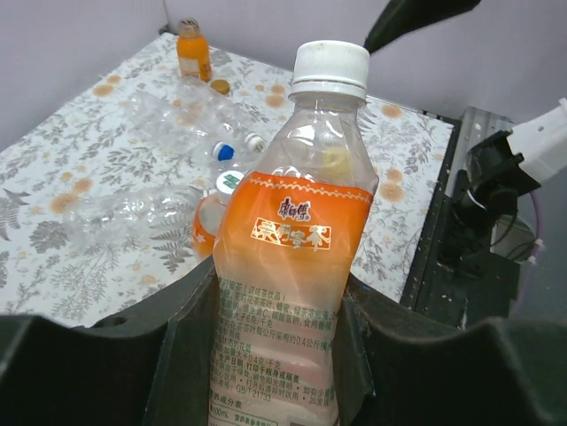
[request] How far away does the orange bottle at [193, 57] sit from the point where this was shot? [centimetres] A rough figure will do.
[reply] 68
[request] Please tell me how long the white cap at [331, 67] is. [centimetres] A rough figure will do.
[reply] 3
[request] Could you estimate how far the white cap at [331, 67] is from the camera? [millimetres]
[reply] 128
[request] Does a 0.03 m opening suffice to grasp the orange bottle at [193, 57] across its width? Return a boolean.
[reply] false
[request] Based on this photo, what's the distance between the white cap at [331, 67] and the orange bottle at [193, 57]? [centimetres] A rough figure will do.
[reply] 64
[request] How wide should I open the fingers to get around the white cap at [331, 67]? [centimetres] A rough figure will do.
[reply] 2
